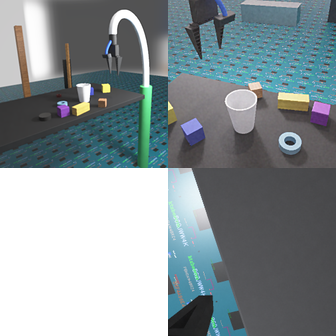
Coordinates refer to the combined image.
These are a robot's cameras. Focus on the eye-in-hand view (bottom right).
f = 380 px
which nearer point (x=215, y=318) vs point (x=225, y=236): Point (x=225, y=236)
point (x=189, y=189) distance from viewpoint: 39 inches
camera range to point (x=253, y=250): 11 inches
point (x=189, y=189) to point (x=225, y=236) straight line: 29 inches
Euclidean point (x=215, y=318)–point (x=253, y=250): 34 inches
